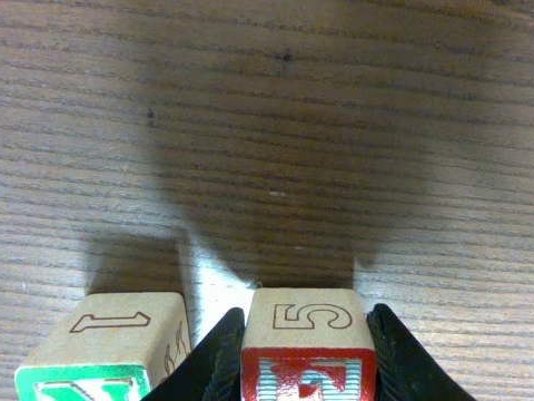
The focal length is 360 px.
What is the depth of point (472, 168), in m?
0.102
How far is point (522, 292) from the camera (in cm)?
11.5
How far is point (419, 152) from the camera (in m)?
0.100
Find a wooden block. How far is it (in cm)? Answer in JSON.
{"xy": [309, 358], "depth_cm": 7.5}
